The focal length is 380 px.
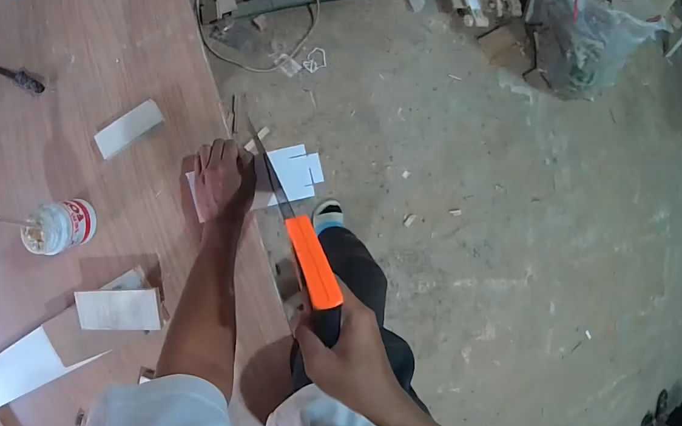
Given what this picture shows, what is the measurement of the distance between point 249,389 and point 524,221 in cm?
135.9

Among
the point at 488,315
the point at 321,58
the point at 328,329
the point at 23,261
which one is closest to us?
the point at 328,329

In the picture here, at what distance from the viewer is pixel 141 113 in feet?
1.71

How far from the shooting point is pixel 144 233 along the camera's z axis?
55.1cm

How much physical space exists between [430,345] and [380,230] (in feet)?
1.78

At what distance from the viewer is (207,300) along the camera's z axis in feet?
1.20

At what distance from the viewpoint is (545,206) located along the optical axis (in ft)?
4.95

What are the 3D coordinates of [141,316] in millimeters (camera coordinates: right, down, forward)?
(-312, 159, 510)

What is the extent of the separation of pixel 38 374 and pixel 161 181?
1.553ft

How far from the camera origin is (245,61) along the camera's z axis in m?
1.26

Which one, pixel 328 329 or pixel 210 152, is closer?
pixel 328 329

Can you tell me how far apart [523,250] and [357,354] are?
58.14 inches

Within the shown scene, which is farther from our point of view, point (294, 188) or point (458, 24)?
point (458, 24)

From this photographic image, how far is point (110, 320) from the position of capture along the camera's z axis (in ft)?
1.64

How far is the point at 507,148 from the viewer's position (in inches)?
57.47

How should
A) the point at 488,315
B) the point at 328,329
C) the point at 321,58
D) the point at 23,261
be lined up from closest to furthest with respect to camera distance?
the point at 328,329
the point at 23,261
the point at 321,58
the point at 488,315

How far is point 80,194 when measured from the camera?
1.716 ft

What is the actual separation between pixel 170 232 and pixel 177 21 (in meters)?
0.36

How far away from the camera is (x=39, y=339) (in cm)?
49.4

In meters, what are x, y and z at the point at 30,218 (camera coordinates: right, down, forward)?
(-0.438, -0.008, 0.400)

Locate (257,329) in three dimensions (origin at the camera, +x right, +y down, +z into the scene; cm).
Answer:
(-13.9, 19.5, 59.5)

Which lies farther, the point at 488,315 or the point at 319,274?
the point at 488,315

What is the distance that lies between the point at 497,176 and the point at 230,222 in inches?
50.02
